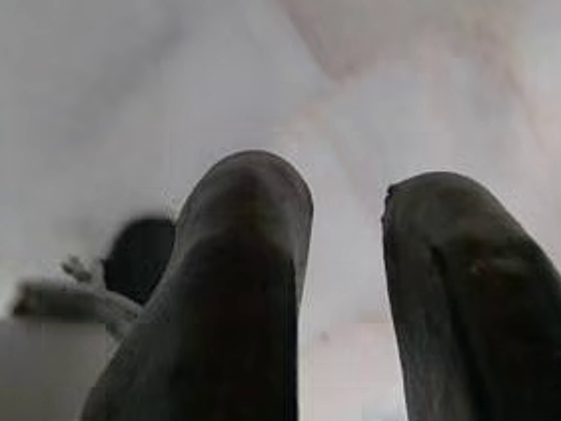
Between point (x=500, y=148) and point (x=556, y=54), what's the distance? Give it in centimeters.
8.8 centimeters.
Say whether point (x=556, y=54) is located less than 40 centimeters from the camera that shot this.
No.
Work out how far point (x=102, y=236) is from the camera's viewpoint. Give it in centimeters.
64.1 centimeters.
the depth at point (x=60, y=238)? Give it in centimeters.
63.9 centimeters.
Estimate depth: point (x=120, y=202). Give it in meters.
0.639 meters.
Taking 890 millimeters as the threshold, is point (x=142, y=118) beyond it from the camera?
No.
